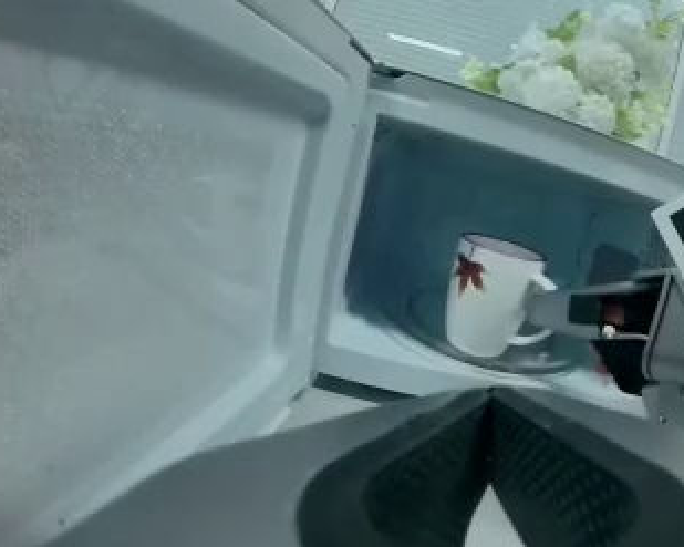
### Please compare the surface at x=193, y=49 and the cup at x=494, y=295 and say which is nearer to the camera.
the surface at x=193, y=49

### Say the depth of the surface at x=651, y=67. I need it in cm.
14.8 centimetres

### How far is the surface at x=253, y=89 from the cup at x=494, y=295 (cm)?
20.7 centimetres

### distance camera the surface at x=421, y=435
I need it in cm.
7.5 centimetres

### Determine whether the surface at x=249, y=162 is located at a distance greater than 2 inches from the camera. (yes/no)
yes

